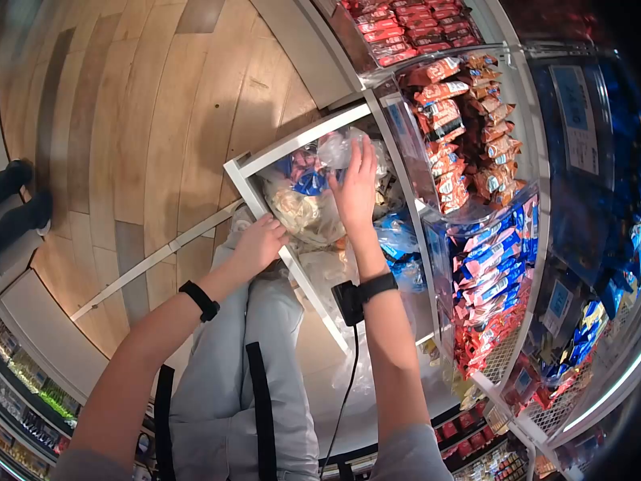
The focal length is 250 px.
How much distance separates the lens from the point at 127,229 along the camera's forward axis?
30.73 inches

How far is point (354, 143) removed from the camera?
1.286 feet

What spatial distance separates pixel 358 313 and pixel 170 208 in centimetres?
78.0

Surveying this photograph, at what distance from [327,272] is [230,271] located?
339mm

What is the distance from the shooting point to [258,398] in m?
0.385

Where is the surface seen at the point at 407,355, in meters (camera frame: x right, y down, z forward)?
(0.115, 0.145, 0.279)

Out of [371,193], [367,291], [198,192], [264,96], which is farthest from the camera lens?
[198,192]

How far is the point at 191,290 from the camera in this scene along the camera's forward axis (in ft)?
1.013

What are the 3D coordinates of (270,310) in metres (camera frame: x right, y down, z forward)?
(-0.104, 0.151, 0.506)

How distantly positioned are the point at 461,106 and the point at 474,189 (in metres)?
0.146

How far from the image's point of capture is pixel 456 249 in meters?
0.387

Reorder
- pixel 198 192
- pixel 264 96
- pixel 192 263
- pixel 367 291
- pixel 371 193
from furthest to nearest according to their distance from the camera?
pixel 192 263 > pixel 198 192 > pixel 264 96 > pixel 371 193 > pixel 367 291

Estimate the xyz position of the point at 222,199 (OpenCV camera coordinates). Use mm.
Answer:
(-347, -146, 822)

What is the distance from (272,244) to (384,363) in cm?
27.2

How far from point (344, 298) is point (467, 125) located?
0.327m

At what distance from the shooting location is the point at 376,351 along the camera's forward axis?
0.309 m

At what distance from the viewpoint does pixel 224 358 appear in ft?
1.359

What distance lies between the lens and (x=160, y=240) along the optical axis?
824 mm

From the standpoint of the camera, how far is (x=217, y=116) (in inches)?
27.59

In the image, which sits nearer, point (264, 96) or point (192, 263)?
point (264, 96)

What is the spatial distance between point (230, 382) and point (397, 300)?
34.2 centimetres

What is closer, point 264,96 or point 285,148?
point 285,148

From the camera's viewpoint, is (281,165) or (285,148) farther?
(281,165)
